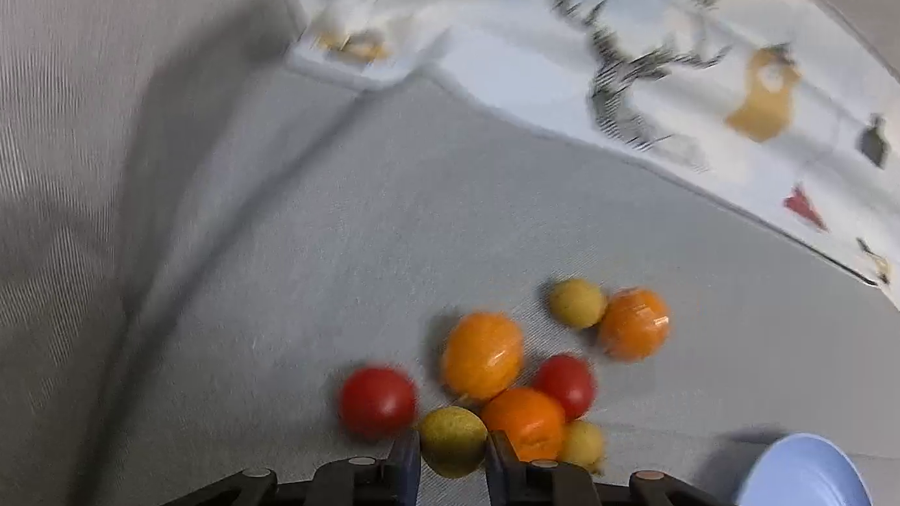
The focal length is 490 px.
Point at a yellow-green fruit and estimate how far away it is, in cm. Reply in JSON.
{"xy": [452, 436], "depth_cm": 14.4}
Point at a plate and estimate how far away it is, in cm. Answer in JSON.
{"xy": [813, 501], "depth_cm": 24.9}
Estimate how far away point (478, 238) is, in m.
0.265
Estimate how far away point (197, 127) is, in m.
0.189
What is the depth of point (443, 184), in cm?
27.3
